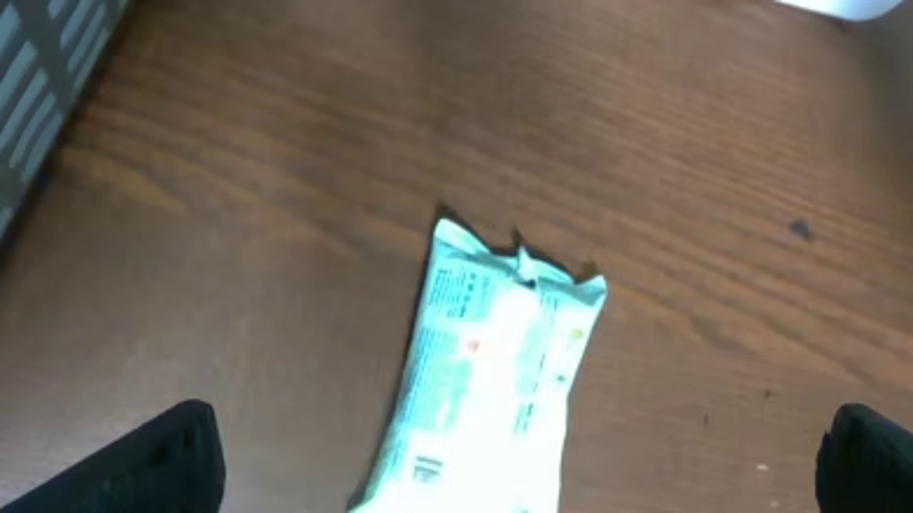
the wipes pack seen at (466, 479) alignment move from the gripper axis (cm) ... left: 1.9, then down: 16.9
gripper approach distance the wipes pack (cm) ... 14.7
